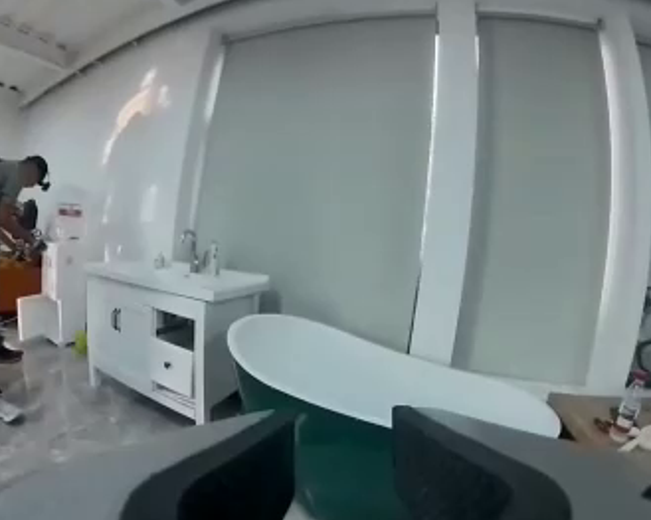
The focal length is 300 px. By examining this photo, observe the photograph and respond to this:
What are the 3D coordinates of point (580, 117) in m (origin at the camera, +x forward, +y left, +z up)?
(1.231, -1.386, 0.792)

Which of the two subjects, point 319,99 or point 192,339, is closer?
point 192,339

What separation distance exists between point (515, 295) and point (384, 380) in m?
0.808

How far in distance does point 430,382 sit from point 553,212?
1.078 meters

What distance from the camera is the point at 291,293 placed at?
1778 mm

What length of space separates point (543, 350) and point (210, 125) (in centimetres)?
256.2

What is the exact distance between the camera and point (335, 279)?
5.531 feet

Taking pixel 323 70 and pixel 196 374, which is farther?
pixel 323 70

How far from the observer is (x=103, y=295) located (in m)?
1.454

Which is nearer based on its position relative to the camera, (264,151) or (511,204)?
(511,204)

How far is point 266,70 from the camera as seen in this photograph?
73.12 inches

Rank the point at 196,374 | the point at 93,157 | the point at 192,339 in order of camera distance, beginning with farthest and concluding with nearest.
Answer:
the point at 93,157, the point at 192,339, the point at 196,374

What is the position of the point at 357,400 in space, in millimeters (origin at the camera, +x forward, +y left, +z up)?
(1336, -147, -672)

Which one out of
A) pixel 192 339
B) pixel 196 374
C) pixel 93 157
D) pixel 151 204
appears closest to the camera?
pixel 196 374

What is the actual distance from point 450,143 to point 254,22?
1.679 meters

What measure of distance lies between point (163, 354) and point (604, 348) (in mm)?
2217

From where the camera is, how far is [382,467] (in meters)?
0.771

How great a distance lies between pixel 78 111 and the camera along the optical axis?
96.74 inches

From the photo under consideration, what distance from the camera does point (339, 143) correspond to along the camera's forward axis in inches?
66.11

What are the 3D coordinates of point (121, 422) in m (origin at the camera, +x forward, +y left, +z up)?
(1.318, 1.104, -0.866)

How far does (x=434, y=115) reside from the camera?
4.513 ft

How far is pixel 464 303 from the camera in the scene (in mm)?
1472

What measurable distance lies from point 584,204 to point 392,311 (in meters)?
1.192
